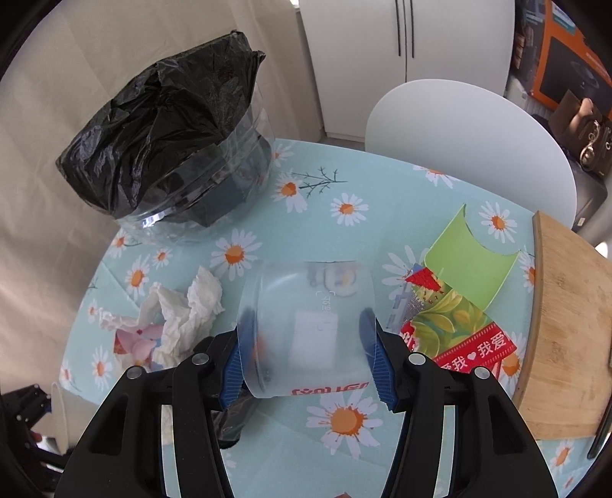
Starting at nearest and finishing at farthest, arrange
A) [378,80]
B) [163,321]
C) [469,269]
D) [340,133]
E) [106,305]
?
1. [469,269]
2. [163,321]
3. [106,305]
4. [378,80]
5. [340,133]

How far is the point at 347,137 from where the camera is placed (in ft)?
4.421

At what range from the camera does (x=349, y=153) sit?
0.284 meters

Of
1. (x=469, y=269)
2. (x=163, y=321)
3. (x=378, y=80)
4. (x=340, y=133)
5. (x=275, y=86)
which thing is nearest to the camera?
(x=469, y=269)

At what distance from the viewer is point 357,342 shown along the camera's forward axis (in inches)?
3.59

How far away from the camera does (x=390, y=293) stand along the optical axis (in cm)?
19.4

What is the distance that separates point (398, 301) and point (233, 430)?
0.170 metres

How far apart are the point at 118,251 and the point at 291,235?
300 mm

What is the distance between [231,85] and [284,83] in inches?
37.81

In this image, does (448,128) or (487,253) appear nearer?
(487,253)

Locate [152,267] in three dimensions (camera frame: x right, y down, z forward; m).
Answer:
(-0.202, 0.016, 0.265)

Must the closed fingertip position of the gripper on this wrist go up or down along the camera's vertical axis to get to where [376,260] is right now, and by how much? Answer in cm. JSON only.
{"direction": "up", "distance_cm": 3.1}

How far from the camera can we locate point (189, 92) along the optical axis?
0.112 m

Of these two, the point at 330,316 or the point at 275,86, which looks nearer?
the point at 330,316

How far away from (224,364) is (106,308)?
324 millimetres

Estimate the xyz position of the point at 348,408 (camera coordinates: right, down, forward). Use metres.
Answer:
(0.034, 0.122, 0.157)

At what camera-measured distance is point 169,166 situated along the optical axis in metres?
0.140

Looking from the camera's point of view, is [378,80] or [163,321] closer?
[163,321]

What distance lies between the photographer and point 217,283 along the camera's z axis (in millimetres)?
222

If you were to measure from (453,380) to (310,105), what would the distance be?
1399 mm

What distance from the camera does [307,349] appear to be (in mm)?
91

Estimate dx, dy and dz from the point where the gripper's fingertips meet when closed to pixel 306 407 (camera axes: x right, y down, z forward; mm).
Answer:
(0, 88, 35)

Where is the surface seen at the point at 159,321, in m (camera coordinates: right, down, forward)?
(-0.164, 0.075, 0.221)

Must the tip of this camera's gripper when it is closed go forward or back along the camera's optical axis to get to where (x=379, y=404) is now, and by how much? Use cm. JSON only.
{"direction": "forward", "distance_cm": 2.4}

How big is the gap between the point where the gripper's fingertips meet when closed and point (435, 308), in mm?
85

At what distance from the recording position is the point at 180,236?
23.0cm
